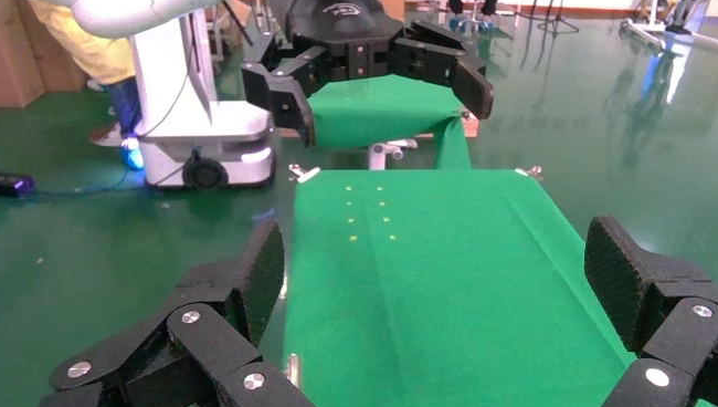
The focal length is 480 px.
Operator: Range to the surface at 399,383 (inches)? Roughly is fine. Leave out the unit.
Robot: 24
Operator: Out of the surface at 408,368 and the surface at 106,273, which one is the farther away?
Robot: surface at 106,273
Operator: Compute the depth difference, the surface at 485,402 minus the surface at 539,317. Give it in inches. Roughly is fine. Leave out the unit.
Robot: -4
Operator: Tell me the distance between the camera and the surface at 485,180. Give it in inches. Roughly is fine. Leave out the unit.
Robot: 41
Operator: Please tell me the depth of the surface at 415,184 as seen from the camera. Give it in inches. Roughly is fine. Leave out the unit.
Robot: 40
